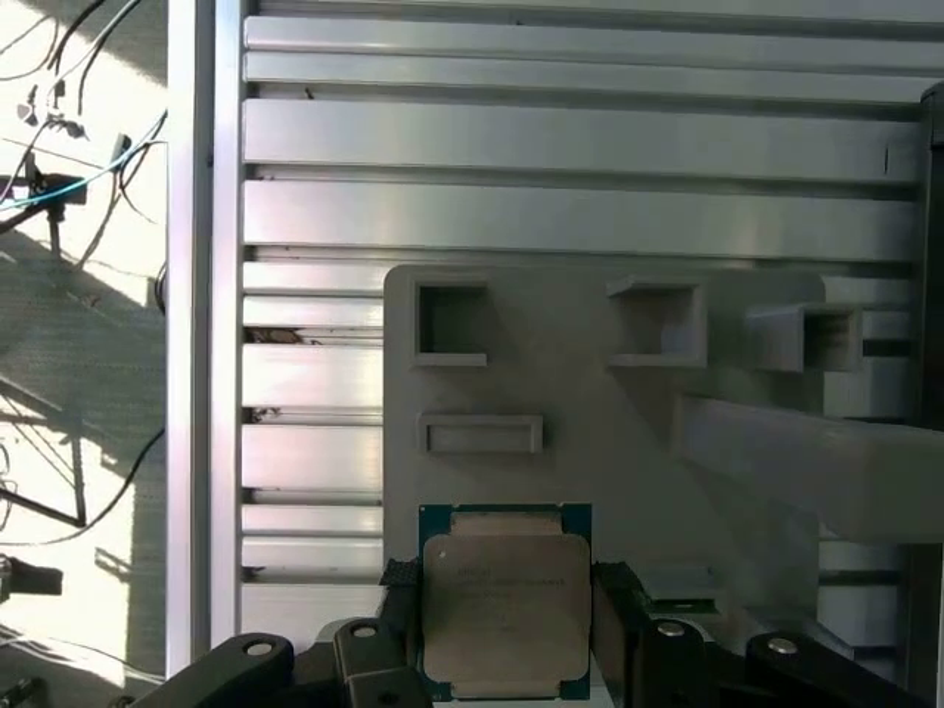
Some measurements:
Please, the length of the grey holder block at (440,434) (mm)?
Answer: roughly 57 mm
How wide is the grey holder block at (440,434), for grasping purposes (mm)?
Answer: roughly 18 mm
